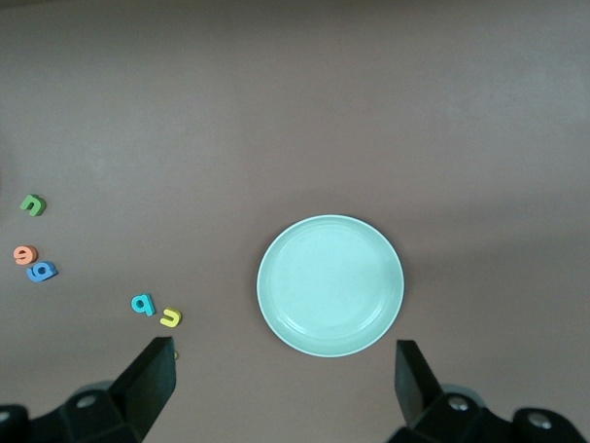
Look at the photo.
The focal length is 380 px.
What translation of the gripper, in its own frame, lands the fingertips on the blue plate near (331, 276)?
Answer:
Move the gripper 4.0 centimetres right, 7.5 centimetres down and 35.8 centimetres forward.
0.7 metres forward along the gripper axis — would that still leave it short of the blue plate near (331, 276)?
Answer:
No.
